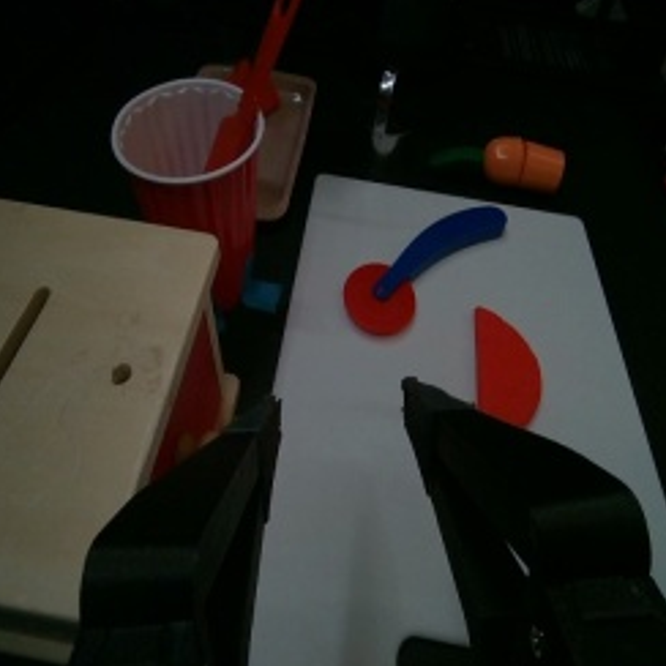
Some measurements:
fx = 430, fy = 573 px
| additional distance the spot at (408,645) beyond the spot at (189,563) (cm) | 17.1 |
| the spot at (413,178) camera range (cm) | 45.1 |
| lens-to-white board at (361,468) distance (cm) | 29.2 |
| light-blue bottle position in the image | Not visible |
